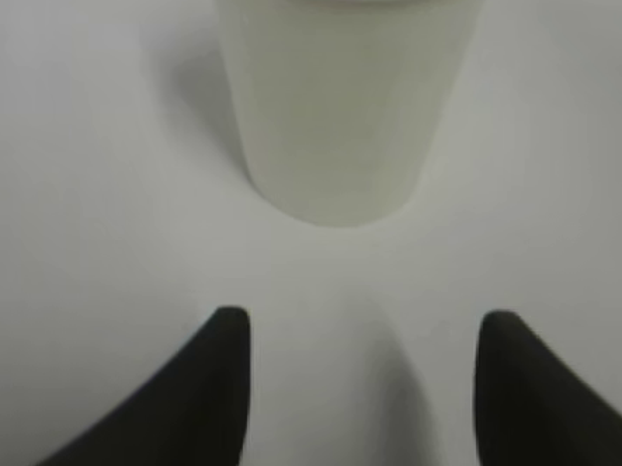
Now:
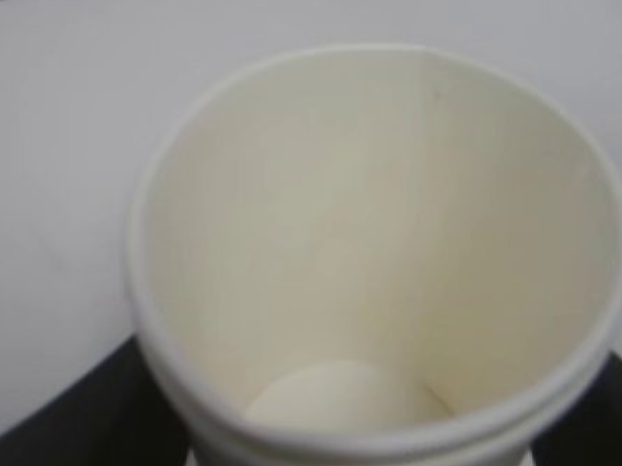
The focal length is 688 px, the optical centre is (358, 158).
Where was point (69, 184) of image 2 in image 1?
out of view
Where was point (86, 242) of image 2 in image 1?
[139, 6]
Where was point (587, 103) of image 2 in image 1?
out of view
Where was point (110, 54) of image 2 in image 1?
out of view
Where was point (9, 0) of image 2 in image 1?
out of view
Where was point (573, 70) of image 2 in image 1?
out of view
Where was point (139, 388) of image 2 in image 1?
on the gripper
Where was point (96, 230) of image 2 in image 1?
out of view
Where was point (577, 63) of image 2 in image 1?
out of view
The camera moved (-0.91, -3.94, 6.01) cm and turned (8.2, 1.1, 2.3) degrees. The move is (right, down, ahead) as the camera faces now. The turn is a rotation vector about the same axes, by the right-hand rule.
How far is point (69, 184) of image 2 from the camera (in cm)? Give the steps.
Match in image 1: out of view, so can't triangulate
Estimated depth ≈ 21.6 cm
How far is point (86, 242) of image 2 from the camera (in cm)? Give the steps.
Match in image 1: (139, 6)
Lens distortion: small
Without the rotation = (139, 6) rotated by (-8.2, -1.1, -2.3) degrees = (125, 115)
Disparity in y = 115 − 242 = -127 px
Pixels from centre = 115 − 158 = -43 px
Depth = (focal length × move down − pixels from centre × move ahead) / disparity = (688 × (-3.94) − (-43) × 6.01) / (-127) = (-2710.72 − (-258.43)) / (-127) = -2452.29 / (-127) = 19.3 cm
